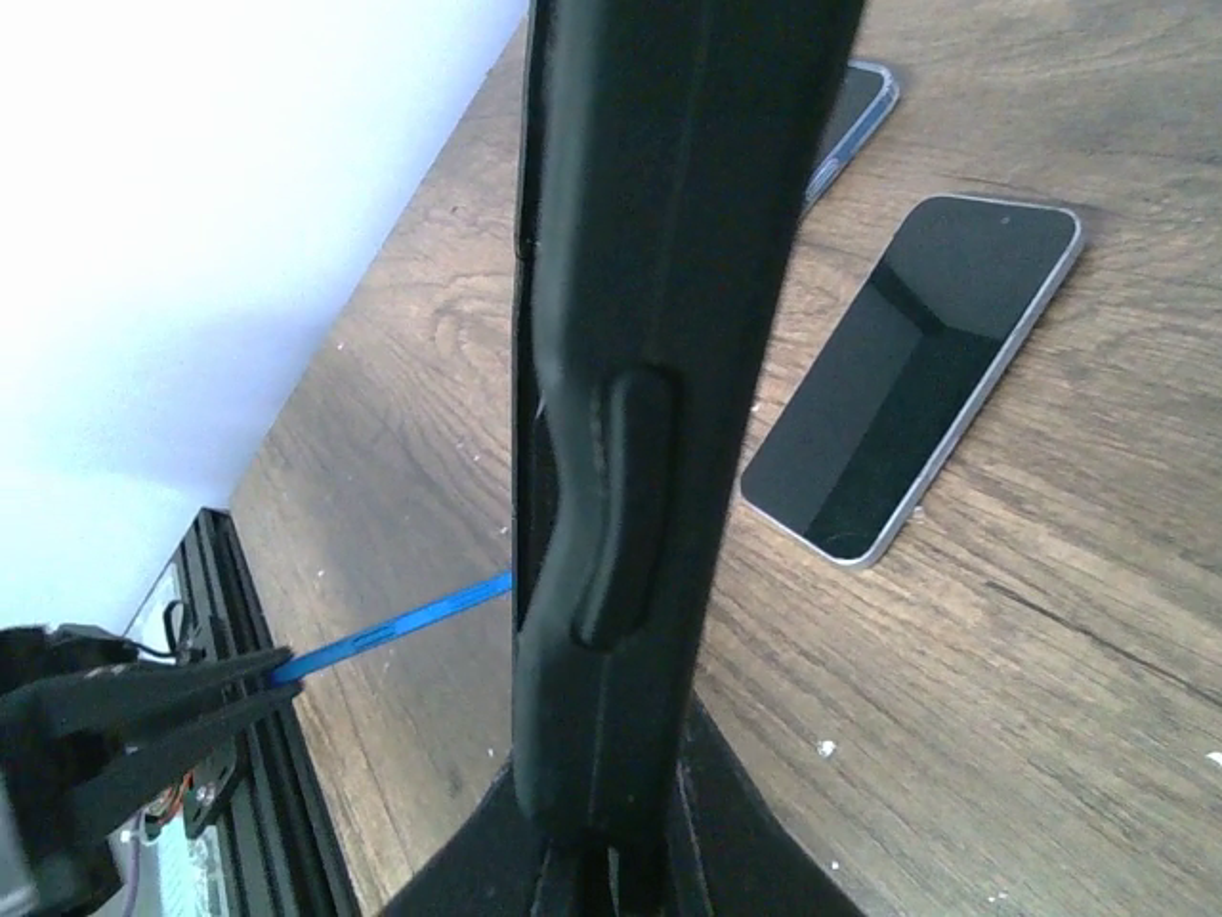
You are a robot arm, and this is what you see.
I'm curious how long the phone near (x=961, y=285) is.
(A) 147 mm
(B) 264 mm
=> A
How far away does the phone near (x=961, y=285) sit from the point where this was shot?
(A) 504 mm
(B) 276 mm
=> B
